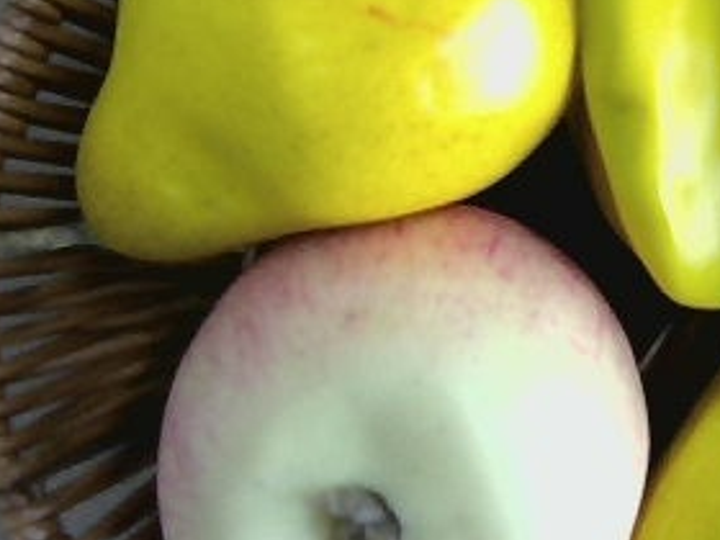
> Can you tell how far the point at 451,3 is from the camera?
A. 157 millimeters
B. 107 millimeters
A
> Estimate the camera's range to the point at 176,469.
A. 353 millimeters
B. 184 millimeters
B
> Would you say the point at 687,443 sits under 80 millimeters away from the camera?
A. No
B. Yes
A
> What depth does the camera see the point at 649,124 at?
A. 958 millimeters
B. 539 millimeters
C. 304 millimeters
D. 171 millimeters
D
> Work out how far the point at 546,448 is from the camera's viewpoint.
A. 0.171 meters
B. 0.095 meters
A
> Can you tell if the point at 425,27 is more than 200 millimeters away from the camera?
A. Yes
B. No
B
